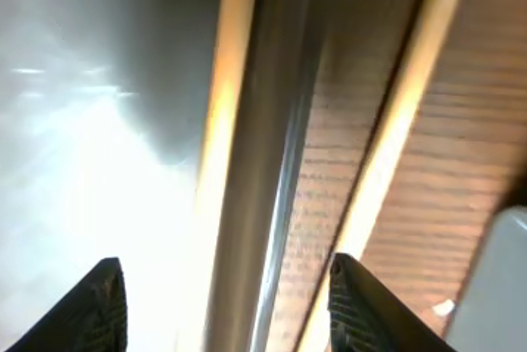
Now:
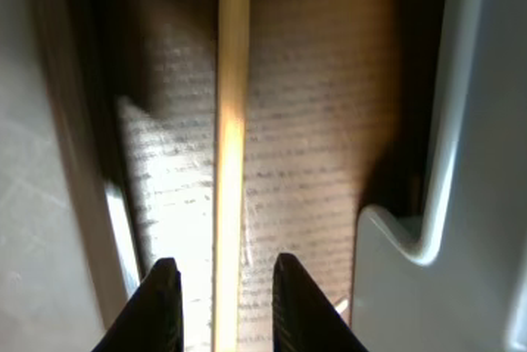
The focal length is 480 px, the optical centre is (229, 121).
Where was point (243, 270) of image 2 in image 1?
[362, 247]
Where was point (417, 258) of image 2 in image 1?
out of view
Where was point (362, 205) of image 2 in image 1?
[505, 205]
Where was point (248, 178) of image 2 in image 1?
[398, 152]
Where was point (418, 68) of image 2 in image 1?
out of view
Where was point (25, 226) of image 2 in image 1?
[171, 151]
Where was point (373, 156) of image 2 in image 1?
out of view
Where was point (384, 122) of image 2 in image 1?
out of view
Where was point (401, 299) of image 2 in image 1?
out of view
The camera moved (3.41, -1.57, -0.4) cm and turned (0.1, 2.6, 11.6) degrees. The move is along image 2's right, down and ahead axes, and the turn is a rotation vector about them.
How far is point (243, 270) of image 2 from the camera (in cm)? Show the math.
In image 1: (362, 247)
Lens distortion: small
Without the rotation = (362, 247) rotated by (-0.1, -2.6, -11.6) degrees = (361, 220)
Shift in x = 361 - 243 = 118 px
Pixels from centre = 361 - 229 = 132 px
Depth = (focal length * move right - pixels from centre * move ahead) / shift = (480 * 3.41 - 132 * (-0.4)) / 118 = (1636.8 - (-52.8)) / 118 = 1689.6 / 118 = 14.3 cm
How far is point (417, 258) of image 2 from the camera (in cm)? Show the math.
In image 1: out of view, so can't triangulate
Estimated depth ~ 11.1 cm
